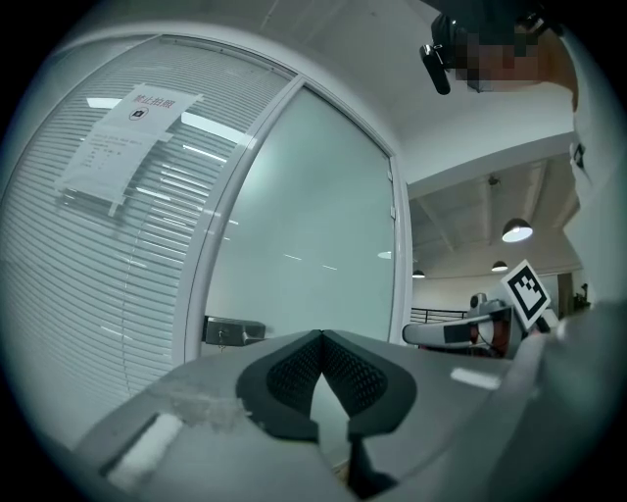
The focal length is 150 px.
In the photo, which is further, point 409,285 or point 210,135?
point 409,285

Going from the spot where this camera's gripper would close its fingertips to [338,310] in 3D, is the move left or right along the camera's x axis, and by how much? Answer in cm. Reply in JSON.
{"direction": "right", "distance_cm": 7.7}

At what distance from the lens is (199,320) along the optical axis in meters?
0.27

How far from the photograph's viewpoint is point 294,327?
1.470 feet

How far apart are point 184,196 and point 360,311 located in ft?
2.43

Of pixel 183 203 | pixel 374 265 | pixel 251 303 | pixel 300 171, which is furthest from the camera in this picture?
pixel 374 265

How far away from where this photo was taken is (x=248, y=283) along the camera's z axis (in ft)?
1.27

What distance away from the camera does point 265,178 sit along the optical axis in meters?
0.45

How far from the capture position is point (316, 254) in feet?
1.74

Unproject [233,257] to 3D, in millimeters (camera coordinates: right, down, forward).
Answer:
(-227, 12, 372)

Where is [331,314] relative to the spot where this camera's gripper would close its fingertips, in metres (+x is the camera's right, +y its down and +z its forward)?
(0.048, 0.179, 0.428)

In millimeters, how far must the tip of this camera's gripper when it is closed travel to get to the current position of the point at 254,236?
370

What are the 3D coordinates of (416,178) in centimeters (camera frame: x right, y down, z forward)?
(79.6, -59.3, 97.8)

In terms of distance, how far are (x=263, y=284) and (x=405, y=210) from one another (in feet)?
3.27

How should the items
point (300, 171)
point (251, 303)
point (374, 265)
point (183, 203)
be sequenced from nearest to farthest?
point (183, 203) < point (251, 303) < point (300, 171) < point (374, 265)

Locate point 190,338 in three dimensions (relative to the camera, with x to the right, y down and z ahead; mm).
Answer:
(-286, 194, 246)

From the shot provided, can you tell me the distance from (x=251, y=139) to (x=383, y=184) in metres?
0.84

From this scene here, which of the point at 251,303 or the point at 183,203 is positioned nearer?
the point at 183,203

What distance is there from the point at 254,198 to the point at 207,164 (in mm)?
168

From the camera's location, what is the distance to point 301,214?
20.20 inches

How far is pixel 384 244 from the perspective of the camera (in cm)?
79.4

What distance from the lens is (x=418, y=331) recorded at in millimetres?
145

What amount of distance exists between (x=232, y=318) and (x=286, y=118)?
0.80 m

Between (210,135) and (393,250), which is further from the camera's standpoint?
(393,250)

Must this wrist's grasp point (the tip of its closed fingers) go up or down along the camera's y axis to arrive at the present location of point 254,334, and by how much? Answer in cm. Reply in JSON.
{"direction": "down", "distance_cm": 17.5}

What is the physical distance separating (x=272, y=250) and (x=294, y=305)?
0.19 m

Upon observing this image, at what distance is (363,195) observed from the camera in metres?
0.75
